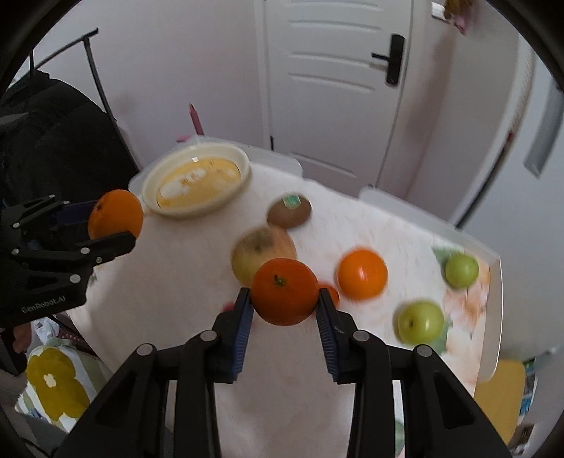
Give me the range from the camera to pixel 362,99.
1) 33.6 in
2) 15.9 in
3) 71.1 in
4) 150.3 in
1
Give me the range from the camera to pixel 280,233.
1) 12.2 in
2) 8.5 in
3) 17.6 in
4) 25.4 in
2
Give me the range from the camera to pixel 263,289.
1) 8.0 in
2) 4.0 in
2
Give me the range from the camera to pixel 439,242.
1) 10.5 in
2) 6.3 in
1
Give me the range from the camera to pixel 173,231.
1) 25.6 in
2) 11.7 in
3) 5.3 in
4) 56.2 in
2
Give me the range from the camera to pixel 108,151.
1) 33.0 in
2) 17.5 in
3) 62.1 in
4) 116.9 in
2
